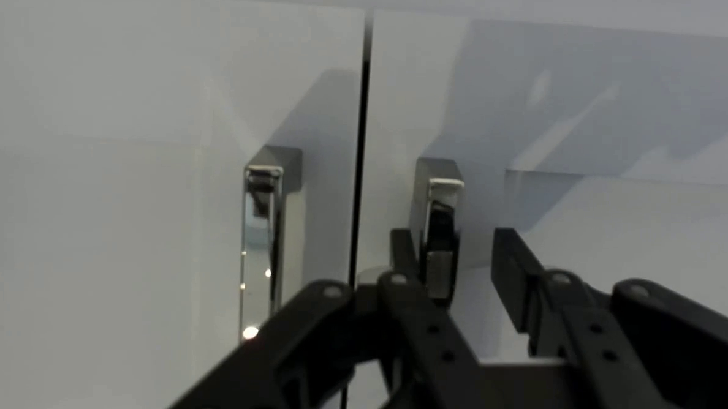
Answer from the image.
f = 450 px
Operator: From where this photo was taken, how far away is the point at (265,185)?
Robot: 143 millimetres
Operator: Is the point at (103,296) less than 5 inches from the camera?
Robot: no
